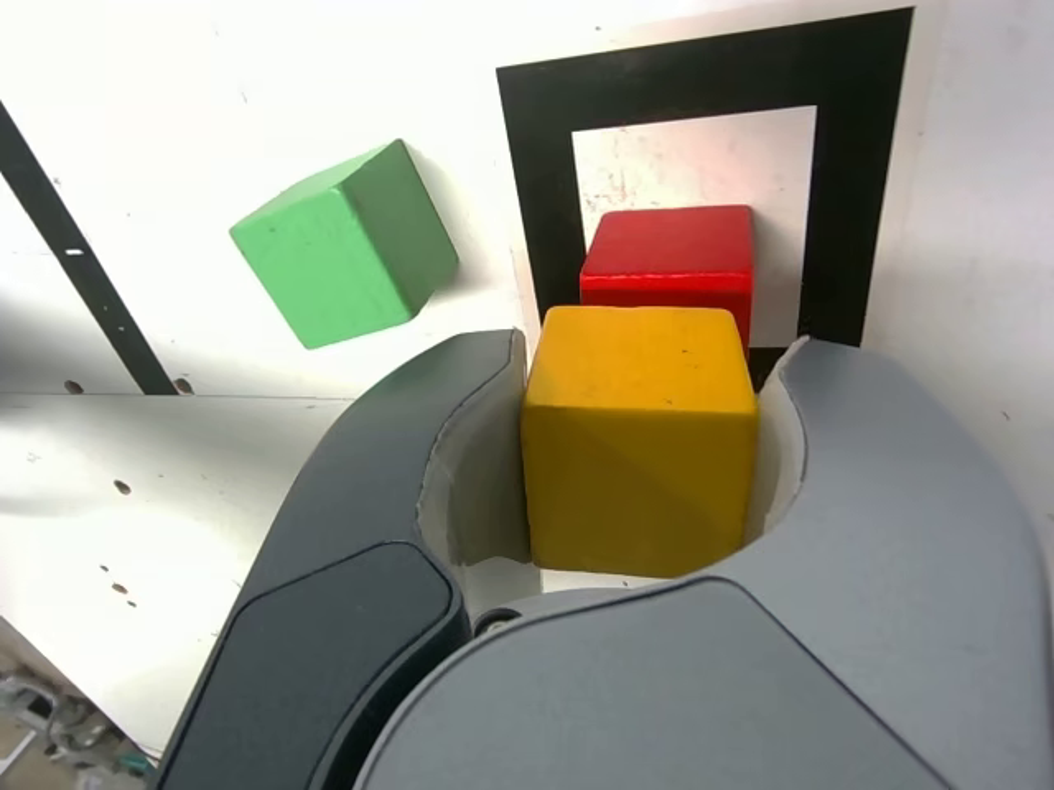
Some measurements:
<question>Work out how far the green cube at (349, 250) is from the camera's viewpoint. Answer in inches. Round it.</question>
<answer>7 inches.</answer>
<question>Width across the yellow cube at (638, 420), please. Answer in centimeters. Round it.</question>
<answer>4 centimeters.</answer>
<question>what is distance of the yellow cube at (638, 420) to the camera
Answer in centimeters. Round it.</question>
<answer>10 centimeters.</answer>
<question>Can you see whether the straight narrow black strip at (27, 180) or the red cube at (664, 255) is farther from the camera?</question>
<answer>The straight narrow black strip.</answer>
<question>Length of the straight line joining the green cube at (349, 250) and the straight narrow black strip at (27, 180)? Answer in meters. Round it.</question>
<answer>0.15 meters.</answer>
